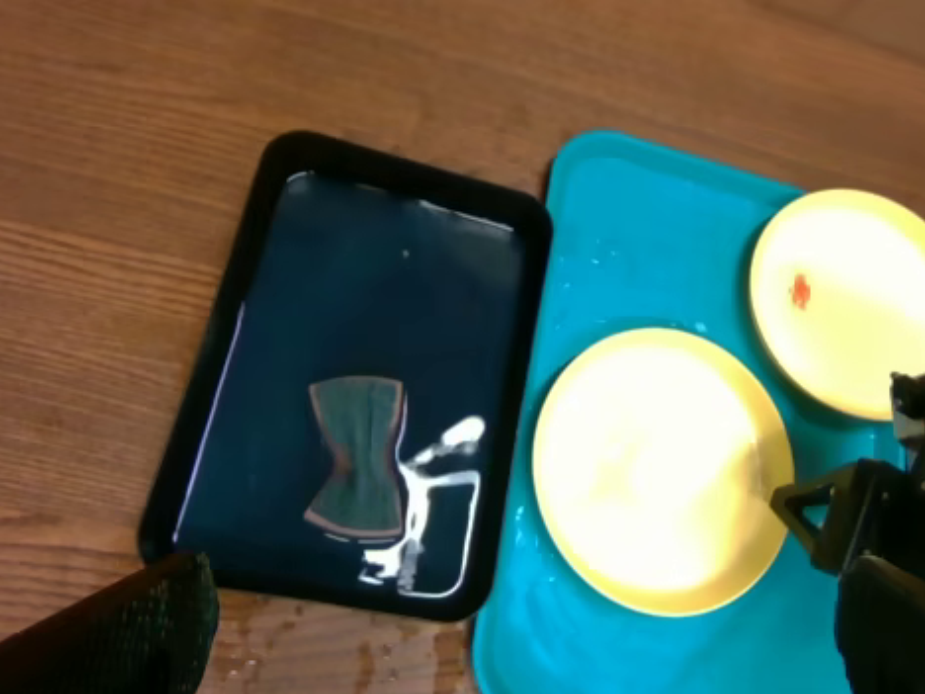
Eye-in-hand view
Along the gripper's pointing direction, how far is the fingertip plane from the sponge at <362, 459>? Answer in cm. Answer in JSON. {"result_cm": 24.2}
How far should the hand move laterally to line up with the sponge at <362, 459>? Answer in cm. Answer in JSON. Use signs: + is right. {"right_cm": -9.8}
